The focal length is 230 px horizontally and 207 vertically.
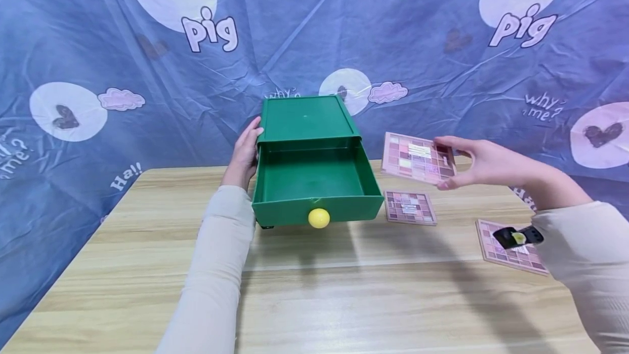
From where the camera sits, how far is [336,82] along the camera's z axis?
1.803 ft

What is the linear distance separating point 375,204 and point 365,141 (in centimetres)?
35.3

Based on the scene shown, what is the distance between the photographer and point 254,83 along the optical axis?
1.731 ft

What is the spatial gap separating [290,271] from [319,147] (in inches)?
10.91

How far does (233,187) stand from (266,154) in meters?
0.132

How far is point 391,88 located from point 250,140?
37.5cm

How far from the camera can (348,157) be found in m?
0.473

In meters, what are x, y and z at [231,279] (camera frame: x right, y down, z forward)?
(-0.103, 0.141, 0.288)

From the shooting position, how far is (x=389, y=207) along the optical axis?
0.558 m

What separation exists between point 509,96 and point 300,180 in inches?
21.80

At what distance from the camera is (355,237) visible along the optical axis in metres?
0.506

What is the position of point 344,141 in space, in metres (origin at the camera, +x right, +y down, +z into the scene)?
(0.062, -0.081, 0.487)

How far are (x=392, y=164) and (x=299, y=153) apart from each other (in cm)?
19.9

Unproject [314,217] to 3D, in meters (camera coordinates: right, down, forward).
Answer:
(0.000, 0.062, 0.330)

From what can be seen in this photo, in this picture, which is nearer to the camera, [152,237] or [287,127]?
[287,127]

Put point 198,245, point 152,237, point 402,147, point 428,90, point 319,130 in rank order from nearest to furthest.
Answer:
point 198,245 < point 402,147 < point 319,130 < point 152,237 < point 428,90

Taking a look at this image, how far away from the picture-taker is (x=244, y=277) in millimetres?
433

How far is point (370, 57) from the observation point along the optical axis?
51.4 cm

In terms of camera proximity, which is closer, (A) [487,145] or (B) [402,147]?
(A) [487,145]

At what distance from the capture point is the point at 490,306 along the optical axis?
1.309 feet

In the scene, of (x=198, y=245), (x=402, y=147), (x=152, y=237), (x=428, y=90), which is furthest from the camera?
(x=428, y=90)

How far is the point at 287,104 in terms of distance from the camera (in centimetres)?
52.8

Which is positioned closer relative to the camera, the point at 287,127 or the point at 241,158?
the point at 241,158
